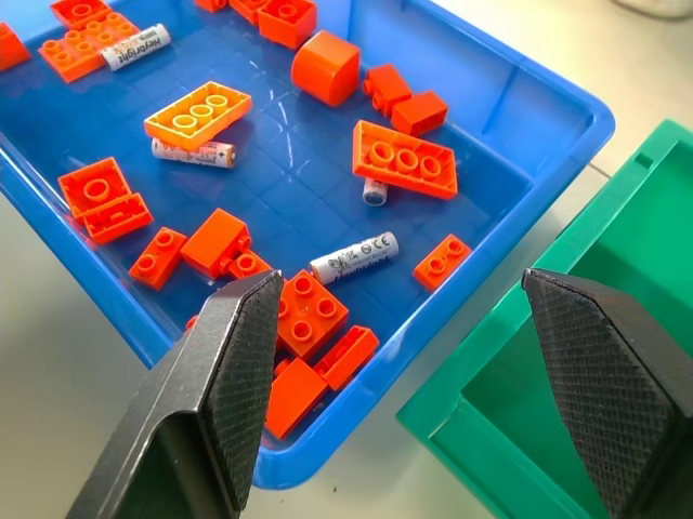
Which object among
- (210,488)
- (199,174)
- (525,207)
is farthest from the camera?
(199,174)

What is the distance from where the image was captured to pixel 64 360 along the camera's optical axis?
20.4cm

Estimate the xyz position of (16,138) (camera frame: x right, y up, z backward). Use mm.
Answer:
(-193, 72, -251)

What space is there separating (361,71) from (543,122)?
0.421 feet

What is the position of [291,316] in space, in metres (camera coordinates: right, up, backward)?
(-0.023, -0.027, -0.199)

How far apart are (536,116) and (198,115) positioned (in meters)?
0.193

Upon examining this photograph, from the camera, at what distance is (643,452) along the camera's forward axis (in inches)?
2.40

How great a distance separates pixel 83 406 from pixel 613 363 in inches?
8.46

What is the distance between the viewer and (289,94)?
28.6 cm

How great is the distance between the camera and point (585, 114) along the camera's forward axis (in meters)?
0.216

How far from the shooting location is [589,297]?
0.076 meters

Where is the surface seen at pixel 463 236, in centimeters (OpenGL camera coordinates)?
(7.0, 1.3, -24.2)

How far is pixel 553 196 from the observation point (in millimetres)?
189

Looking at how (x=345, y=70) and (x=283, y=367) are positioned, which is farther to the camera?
(x=345, y=70)

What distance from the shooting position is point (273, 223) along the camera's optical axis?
239 mm

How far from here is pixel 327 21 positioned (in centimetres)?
30.1

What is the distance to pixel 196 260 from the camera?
0.680 feet

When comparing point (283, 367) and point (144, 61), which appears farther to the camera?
point (144, 61)

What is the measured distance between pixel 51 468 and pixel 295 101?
0.241 metres

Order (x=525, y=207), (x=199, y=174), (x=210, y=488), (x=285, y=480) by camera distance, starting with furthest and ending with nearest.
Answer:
(x=199, y=174) > (x=525, y=207) > (x=285, y=480) > (x=210, y=488)

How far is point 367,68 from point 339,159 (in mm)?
84

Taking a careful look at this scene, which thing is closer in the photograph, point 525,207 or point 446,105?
point 525,207

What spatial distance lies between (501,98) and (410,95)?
0.181ft
